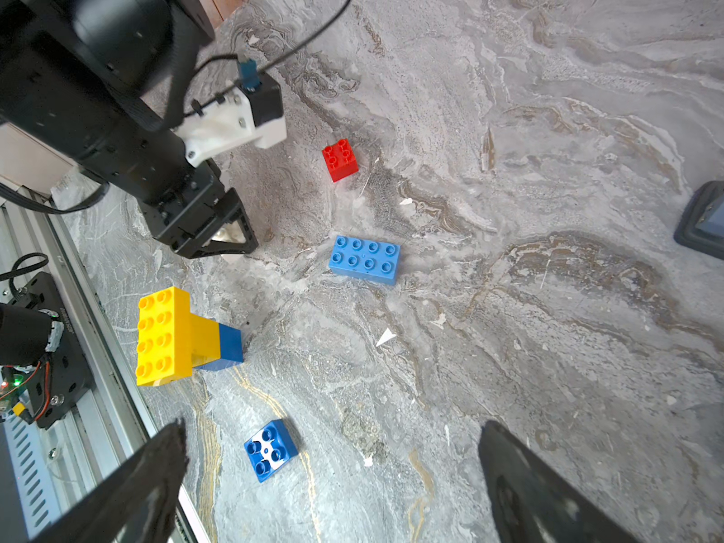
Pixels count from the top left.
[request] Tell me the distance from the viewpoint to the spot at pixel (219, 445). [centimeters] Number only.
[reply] 27.8
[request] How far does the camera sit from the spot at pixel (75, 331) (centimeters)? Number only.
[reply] 34.5
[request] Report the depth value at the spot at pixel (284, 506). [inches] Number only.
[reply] 9.9
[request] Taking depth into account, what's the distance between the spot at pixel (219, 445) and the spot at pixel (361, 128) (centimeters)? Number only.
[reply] 35.8
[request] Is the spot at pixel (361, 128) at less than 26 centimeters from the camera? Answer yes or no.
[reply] No.
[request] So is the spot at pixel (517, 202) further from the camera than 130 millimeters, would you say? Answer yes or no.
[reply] Yes.
